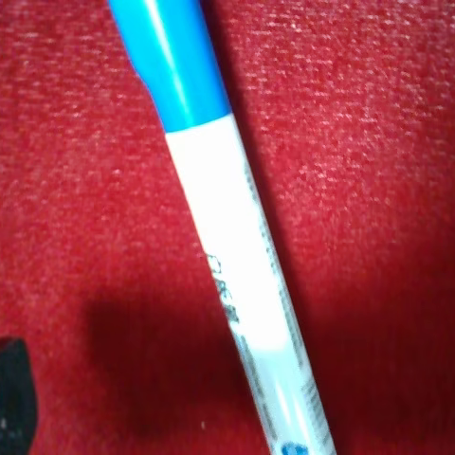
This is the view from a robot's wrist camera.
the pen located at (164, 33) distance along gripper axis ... 6mm.
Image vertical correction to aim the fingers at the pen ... Up.
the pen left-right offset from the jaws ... Left 19mm.
